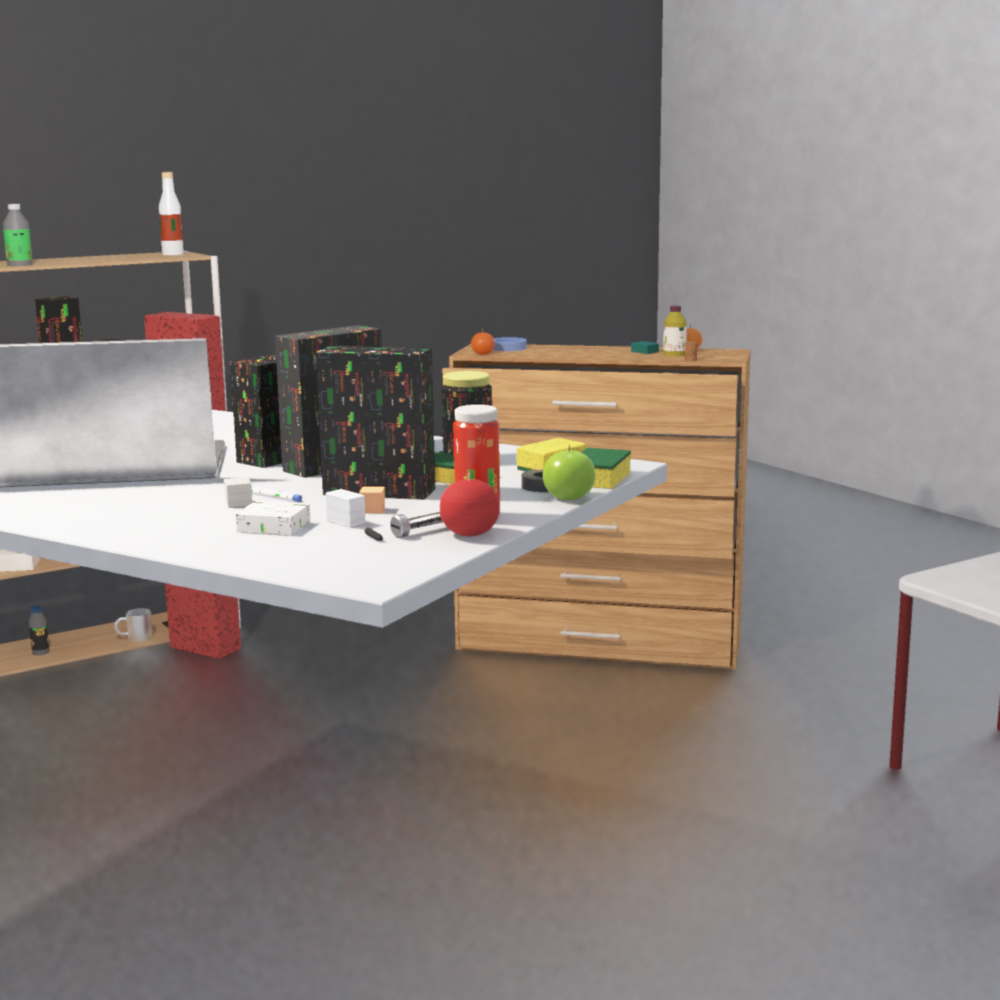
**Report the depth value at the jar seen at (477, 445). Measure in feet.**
6.1

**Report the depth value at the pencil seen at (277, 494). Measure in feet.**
6.6

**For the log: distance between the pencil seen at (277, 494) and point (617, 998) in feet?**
3.5

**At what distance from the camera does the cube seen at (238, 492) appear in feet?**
6.5

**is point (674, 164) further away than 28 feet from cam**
No.

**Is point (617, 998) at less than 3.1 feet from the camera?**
No.

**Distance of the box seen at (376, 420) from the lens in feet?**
6.5

